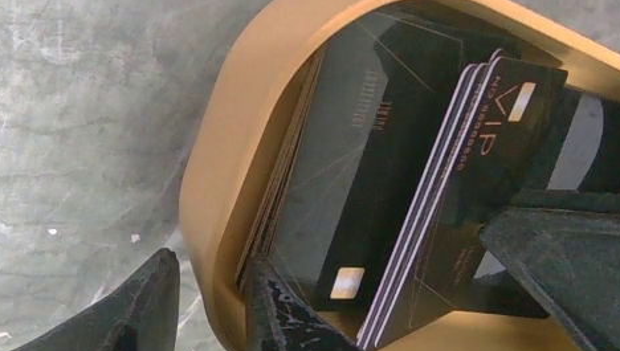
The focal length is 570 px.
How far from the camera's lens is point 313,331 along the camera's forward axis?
0.091 m

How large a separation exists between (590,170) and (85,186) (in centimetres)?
16.7

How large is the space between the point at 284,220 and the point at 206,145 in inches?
1.16

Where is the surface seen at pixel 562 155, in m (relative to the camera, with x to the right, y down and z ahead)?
(0.082, -0.006, 0.200)

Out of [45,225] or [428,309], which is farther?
[428,309]

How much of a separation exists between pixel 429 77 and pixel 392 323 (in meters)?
0.074

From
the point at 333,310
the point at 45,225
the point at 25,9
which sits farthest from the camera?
the point at 333,310

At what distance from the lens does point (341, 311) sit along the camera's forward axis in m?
0.170

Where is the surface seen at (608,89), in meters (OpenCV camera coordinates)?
(0.090, -0.026, 0.188)

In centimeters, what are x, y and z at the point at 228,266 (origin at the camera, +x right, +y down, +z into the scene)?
(-2.0, 2.2, 13.5)

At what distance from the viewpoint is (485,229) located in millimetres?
175

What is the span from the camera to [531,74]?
0.156 m

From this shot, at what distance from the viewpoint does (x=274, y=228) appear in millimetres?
150

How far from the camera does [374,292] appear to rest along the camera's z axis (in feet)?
0.566

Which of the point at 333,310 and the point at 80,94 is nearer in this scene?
the point at 80,94

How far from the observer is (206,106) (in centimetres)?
15.2

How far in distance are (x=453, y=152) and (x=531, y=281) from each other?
0.044m

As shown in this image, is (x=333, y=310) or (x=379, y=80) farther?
(x=333, y=310)

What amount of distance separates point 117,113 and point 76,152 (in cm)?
1.5

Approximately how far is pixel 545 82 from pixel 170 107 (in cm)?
10.0

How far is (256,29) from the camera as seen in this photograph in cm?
13.6

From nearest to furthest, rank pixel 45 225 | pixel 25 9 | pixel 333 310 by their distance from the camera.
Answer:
pixel 25 9 < pixel 45 225 < pixel 333 310

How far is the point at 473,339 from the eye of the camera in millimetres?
208
